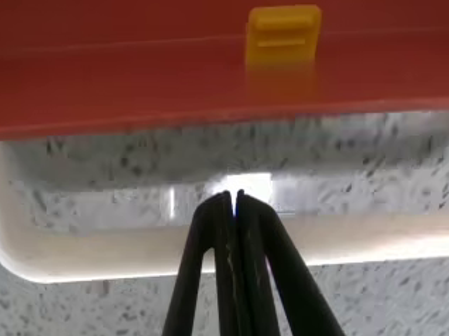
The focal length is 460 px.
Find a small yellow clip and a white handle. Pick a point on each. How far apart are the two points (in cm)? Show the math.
Small yellow clip: at (284, 27), depth ≈ 10.5 cm
White handle: at (45, 257), depth ≈ 15.4 cm
Offset across the image ≈ 9.1 cm
Depth offset = 15.4 − 10.5 = 4.9 cm
Straight-line distance = √(offset across the image² + depth offset²) = √(9.1² + 4.9²) = 10.3 cm
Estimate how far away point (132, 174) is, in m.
0.151
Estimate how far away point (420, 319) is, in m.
0.191
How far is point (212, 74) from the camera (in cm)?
10.7
